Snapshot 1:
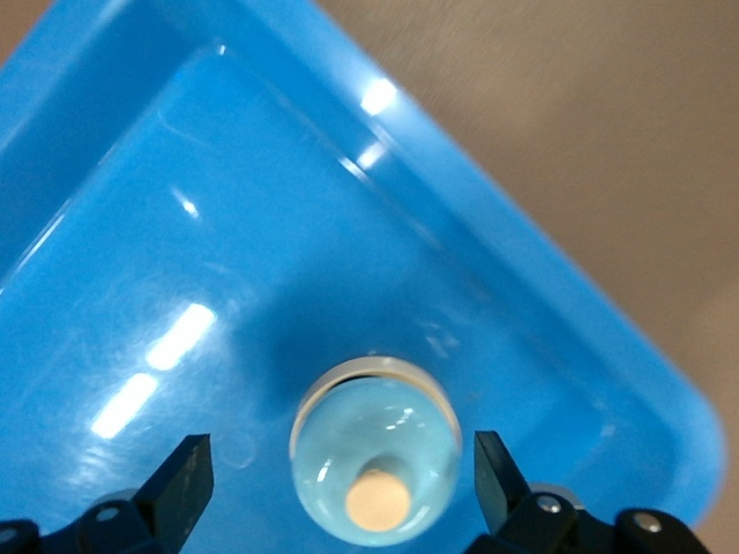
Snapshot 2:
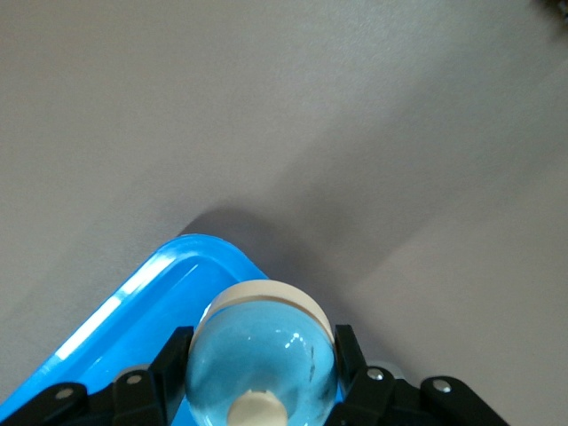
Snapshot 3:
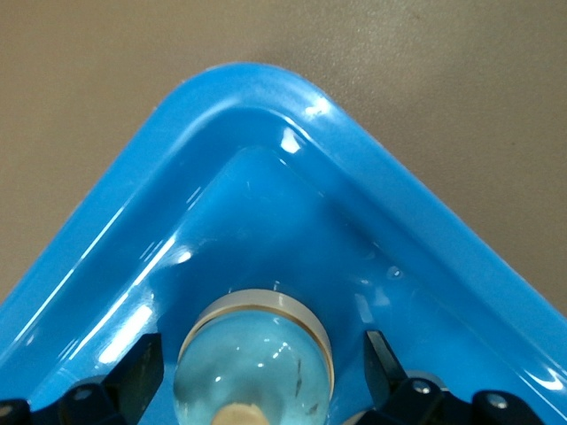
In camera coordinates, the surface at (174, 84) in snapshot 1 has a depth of 0.16 m.
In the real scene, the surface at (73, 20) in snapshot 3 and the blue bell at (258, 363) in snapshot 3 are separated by 0.15 m, point to point.
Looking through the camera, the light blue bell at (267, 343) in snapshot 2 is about 0.11 m away.
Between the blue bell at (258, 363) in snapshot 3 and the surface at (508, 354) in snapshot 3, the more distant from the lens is the surface at (508, 354) in snapshot 3.
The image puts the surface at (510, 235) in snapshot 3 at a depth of 0.14 m.
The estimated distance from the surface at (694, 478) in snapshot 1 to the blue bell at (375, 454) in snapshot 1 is 0.11 m.
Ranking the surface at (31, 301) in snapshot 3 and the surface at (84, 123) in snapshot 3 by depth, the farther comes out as the surface at (84, 123) in snapshot 3.
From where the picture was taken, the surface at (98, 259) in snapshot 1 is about 0.17 m away.
